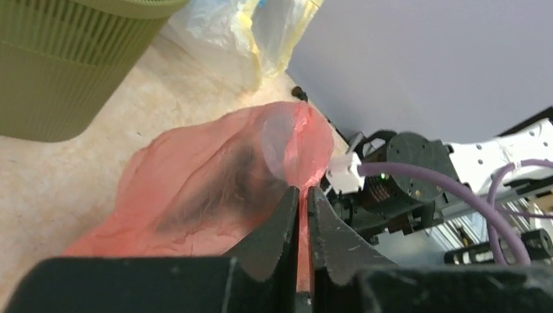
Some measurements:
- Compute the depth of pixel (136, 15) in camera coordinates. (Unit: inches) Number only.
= 11.2
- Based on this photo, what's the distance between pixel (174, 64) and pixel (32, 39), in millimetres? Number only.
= 360
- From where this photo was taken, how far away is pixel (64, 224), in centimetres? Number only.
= 45.9
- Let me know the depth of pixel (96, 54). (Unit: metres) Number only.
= 0.324
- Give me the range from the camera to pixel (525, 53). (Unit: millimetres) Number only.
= 630
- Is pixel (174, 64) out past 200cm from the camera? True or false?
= false
